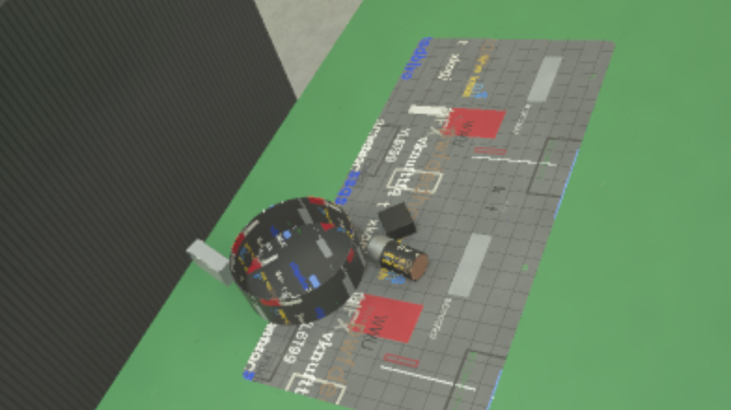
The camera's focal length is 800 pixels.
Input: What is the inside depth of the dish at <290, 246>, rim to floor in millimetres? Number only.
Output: 46
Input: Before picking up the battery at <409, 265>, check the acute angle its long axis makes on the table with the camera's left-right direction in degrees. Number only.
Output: 37
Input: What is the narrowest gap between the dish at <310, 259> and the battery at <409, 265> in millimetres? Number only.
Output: 7
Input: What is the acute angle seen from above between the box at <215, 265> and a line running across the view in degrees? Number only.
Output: 43
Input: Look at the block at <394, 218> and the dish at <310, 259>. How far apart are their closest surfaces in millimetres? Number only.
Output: 31
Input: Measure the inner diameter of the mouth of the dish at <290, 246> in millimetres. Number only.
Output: 145
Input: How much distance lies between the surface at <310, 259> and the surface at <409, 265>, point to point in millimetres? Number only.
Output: 136
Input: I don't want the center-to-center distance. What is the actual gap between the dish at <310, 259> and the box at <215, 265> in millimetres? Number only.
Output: 10
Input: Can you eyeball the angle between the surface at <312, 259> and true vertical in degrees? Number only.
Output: 90
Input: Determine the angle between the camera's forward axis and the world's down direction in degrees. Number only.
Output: 45
